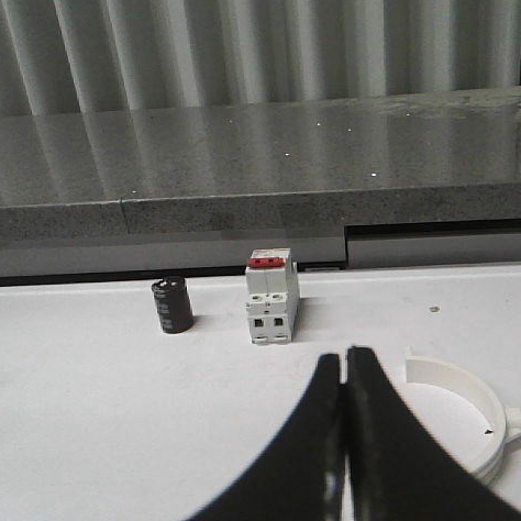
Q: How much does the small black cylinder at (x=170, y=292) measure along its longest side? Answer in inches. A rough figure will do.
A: 2 in or so.
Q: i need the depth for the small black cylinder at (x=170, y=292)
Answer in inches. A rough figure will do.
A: 19 in from the camera.
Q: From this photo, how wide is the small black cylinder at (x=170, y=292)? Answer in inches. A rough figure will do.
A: Probably around 1 in.
